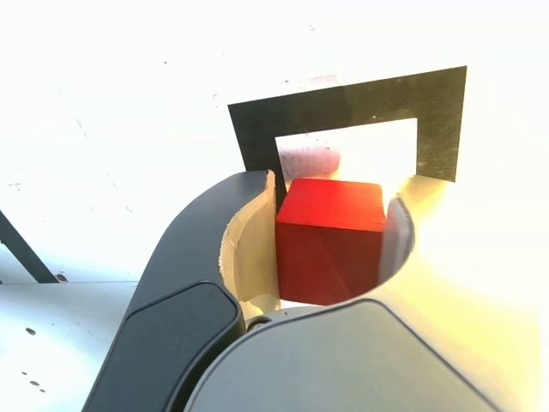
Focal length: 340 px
Pixel (x=33, y=325) is further than pixel (x=486, y=144) by how much? [m] Number only.
0.155

Pixel (x=63, y=118) is further than pixel (x=338, y=32) by how much? [m] Number only.
0.041

Distance of pixel (x=348, y=52) from the lens? [m] Number only.
0.129

What's the as-the-crow-flies distance from pixel (x=217, y=172) to pixel (x=348, y=52)? [m] Number only.
0.083

distance camera pixel (x=217, y=172)
[m] Number only.
0.171

Tell me the distance between pixel (x=486, y=144) and pixel (x=338, y=32). [m] Number only.
0.078

